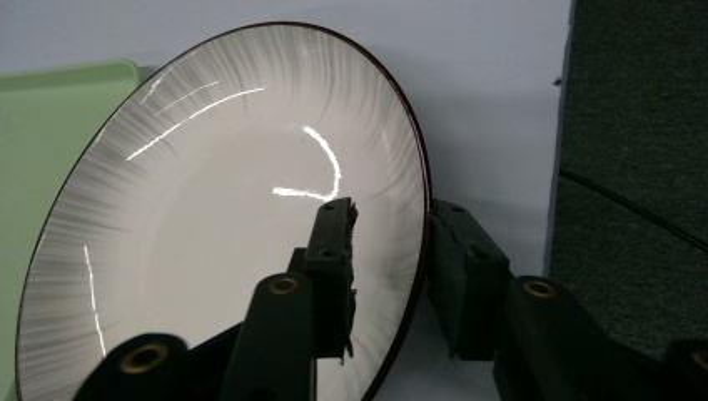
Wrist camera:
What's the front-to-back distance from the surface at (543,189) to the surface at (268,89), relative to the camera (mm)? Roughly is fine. I'd say 48 millimetres.
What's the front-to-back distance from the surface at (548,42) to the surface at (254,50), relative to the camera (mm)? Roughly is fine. I'd say 27 millimetres.
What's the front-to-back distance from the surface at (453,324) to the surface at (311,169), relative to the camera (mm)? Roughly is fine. I'd say 73 millimetres.
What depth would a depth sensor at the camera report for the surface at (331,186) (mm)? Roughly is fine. Around 144 millimetres.
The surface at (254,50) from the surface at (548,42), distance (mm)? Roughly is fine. It's about 118 millimetres.
